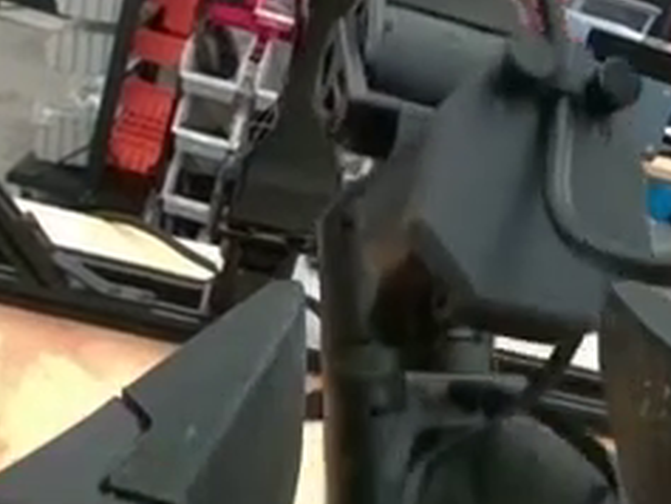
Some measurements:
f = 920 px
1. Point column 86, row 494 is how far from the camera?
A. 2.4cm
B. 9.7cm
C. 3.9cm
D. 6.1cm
D.
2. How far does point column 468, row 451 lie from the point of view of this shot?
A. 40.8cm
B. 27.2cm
B.
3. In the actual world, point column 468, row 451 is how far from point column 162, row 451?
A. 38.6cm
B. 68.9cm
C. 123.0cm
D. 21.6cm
D.
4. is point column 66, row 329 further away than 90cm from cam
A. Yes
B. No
B.
